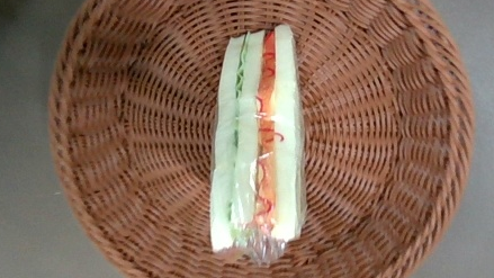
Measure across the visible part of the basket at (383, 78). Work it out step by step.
Physical size ≈ 28.5 cm
Opposite edges: (66, 191), (457, 50)
Size in the image = √((457 - 66)² + (191 - 50)²) = 416 px
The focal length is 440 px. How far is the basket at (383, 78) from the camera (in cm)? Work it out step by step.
Depth = focal length · physical size / size in the image = 440 · 28.5 / 416 = 30.1 cm
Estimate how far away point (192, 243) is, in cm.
36.2
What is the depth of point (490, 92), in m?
0.324
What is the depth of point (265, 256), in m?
0.272
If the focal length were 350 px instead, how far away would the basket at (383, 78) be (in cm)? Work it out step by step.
Depth = focal length · physical size / size in the image = 350 · 28.5 / 416 = 24.0 cm
